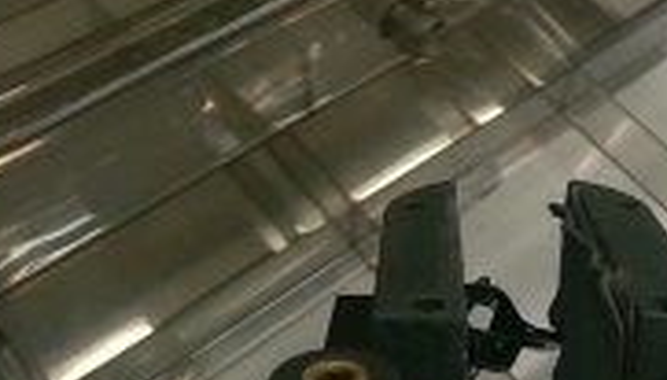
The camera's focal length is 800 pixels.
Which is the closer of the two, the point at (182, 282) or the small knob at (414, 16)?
The small knob at (414, 16)
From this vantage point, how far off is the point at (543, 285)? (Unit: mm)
Around 226 mm
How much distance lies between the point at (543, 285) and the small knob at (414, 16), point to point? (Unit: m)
Around 0.10 m
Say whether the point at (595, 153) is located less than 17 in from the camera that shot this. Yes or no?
Yes
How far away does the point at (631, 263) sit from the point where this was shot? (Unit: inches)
Around 3 in
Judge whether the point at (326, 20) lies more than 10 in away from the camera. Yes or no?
No
